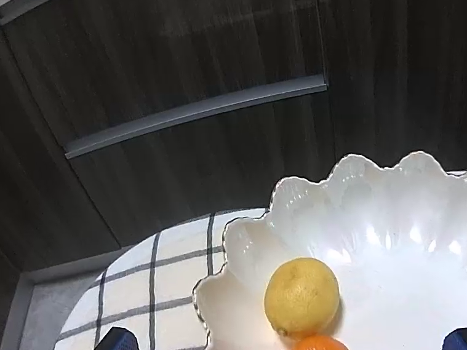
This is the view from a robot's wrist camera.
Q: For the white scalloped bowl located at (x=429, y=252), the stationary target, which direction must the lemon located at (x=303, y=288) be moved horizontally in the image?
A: right
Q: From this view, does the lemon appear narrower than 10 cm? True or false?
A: true
